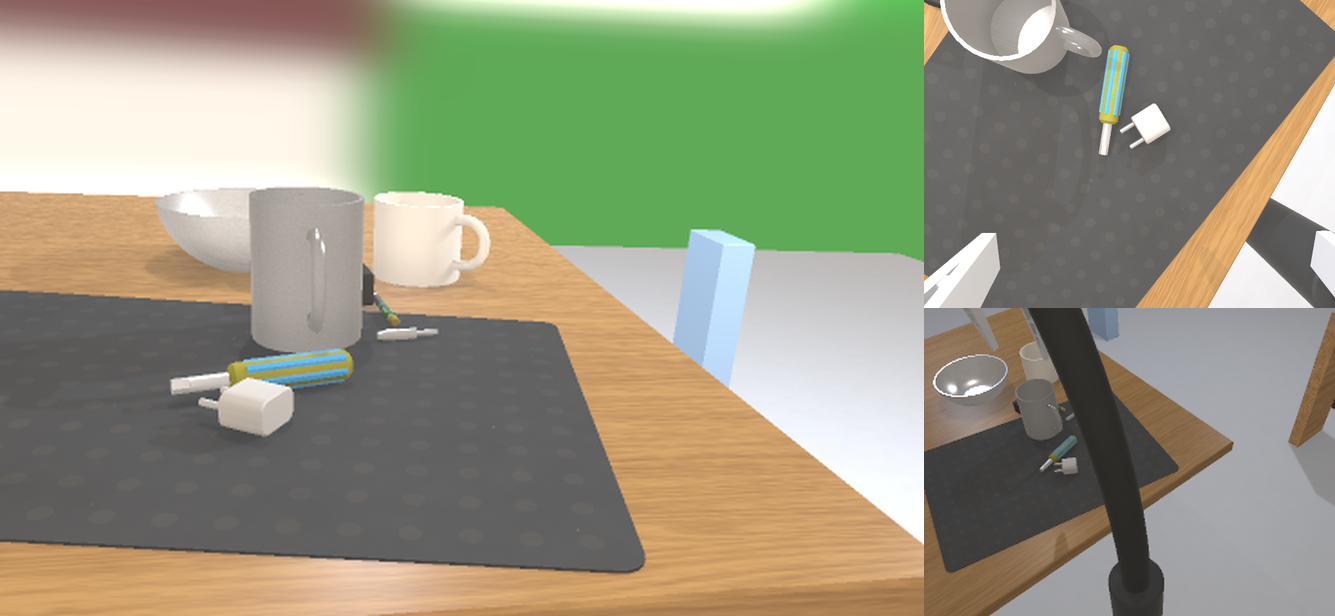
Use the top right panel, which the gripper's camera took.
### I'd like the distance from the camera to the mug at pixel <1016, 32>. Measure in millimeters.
357

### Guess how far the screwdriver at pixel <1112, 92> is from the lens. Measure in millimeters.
354

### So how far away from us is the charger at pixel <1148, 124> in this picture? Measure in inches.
14.1

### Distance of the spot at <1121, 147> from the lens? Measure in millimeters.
383

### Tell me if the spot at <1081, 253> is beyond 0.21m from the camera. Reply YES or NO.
YES

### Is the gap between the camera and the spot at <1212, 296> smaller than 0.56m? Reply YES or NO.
YES

